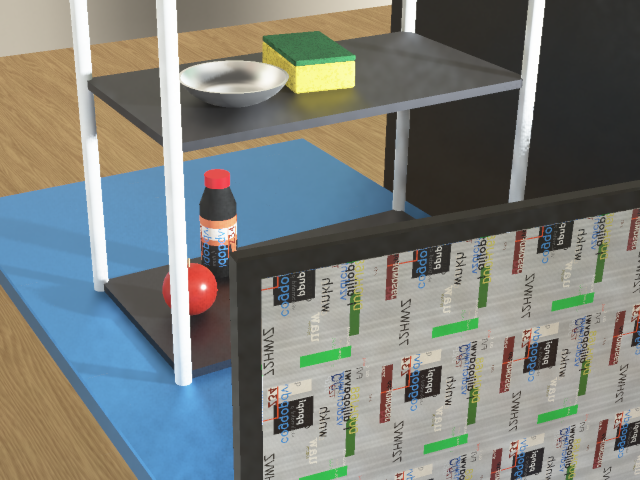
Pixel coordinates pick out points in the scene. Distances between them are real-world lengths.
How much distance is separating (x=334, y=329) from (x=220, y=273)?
90.1cm

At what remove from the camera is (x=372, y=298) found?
1.319 feet

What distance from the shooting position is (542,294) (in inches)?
17.20

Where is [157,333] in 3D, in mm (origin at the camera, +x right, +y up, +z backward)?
(-178, -102, -1175)

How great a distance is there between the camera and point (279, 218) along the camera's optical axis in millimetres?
1474

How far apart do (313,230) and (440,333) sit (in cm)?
99.9

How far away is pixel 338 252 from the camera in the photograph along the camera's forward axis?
1.272ft

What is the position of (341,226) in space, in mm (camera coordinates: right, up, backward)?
(29, 18, -1431)

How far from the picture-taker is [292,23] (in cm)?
575.3

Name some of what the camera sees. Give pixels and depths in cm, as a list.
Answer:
- bottle (217, 222): 126.3 cm

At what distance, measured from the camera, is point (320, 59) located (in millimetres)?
1130

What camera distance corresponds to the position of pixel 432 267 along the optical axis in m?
0.408

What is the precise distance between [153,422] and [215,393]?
76 millimetres

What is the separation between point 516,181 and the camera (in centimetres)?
124.7

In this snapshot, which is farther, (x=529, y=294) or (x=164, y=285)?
(x=164, y=285)

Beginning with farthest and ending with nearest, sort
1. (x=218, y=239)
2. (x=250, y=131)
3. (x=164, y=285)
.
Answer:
1. (x=218, y=239)
2. (x=164, y=285)
3. (x=250, y=131)

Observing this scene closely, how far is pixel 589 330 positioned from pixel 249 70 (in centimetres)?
75.4

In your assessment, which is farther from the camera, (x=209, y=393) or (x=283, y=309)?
(x=209, y=393)
